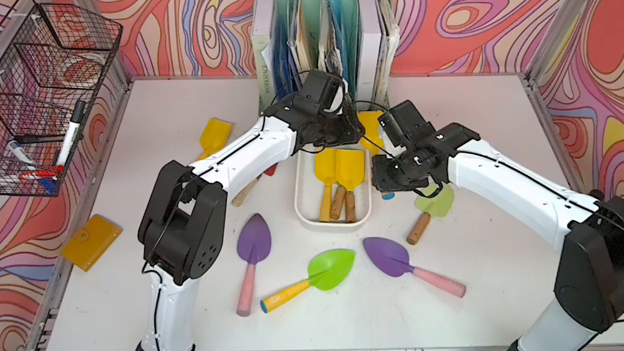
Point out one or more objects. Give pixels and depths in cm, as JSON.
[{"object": "yellow shovel wooden handle", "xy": [351, 203], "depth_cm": 95.8}, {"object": "red shovel wooden handle", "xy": [238, 199], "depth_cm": 94.4}, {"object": "green scoop yellow handle", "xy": [328, 269], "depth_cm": 88.0}]
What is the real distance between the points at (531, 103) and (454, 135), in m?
0.685
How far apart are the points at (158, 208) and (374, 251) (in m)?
0.516
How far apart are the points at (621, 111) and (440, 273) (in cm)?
52.1
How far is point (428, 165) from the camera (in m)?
0.620
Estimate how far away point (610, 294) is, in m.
0.453
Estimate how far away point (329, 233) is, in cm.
93.0
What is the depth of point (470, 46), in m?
1.193
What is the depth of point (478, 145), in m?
0.603
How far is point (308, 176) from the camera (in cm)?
102.1
